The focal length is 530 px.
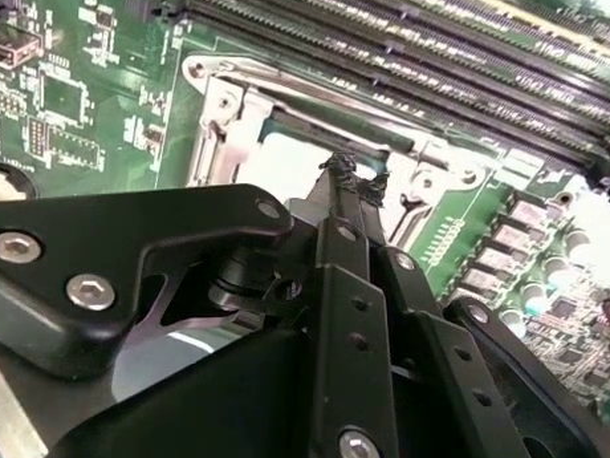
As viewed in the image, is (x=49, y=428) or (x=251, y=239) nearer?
(x=49, y=428)

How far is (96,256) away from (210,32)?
0.104m

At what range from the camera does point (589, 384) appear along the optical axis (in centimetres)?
21.5

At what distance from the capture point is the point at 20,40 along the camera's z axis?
6.61 inches

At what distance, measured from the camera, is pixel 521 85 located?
0.498ft

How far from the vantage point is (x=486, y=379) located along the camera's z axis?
87mm

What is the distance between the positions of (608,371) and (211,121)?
7.16 inches

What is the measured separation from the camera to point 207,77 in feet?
0.547

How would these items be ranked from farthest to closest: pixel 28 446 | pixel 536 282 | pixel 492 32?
pixel 536 282, pixel 492 32, pixel 28 446

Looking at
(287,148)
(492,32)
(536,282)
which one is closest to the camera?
(492,32)

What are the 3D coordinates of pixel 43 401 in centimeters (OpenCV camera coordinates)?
(-3.4, 2.2, 6.7)

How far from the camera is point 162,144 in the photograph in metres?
0.187

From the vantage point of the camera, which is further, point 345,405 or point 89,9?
point 89,9

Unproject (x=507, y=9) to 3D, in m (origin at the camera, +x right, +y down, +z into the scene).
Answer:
(0.054, -0.058, 0.140)

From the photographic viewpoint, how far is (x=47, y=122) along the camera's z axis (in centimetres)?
19.1

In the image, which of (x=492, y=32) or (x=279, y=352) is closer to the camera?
(x=279, y=352)

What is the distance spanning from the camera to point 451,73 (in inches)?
5.97

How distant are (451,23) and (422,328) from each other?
0.295 feet

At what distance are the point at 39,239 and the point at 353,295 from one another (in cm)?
5.1

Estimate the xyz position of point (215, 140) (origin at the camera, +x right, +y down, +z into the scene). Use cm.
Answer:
(-3.0, -3.0, 17.6)

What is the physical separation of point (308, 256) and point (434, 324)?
3.2 cm

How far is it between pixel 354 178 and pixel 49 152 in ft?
0.399

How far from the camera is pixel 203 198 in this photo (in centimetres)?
10.5
